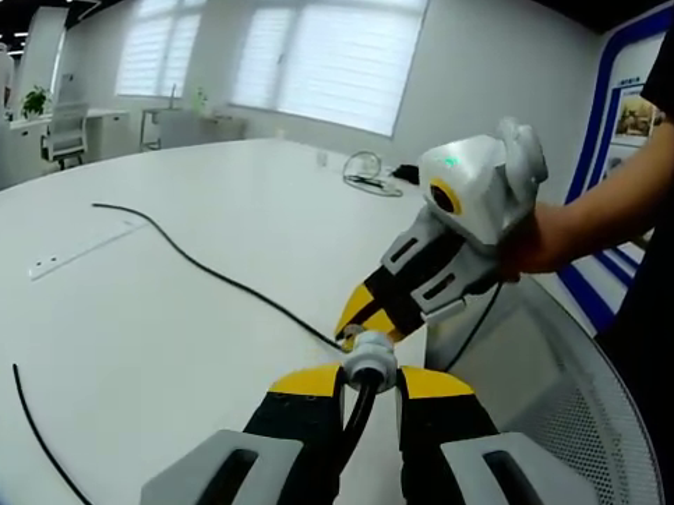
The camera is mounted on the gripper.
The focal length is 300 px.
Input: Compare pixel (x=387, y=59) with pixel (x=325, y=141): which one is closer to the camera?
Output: pixel (x=387, y=59)
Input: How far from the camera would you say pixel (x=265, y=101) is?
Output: 2.54 meters
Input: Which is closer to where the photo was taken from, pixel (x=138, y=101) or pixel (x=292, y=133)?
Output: pixel (x=292, y=133)
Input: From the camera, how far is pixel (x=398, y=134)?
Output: 2.24 meters
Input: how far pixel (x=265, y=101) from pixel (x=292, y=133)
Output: 0.45 meters
